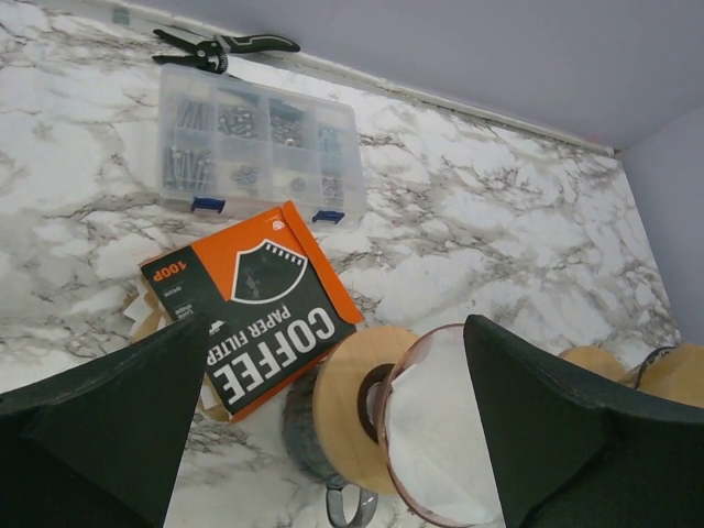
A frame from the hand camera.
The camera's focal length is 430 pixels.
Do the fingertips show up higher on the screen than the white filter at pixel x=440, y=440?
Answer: Yes.
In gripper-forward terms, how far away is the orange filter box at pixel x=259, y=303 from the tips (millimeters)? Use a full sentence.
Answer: In the pointing direction, the distance still to close between the jaws and the orange filter box at pixel x=259, y=303 is 123 millimeters.
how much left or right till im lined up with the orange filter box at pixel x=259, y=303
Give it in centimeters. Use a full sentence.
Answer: The side offset from the fingertips to the orange filter box at pixel x=259, y=303 works out to 7.2 centimeters to the left.
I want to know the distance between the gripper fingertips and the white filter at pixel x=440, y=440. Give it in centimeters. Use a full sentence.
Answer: The gap from the gripper tips to the white filter at pixel x=440, y=440 is around 13.3 centimeters.
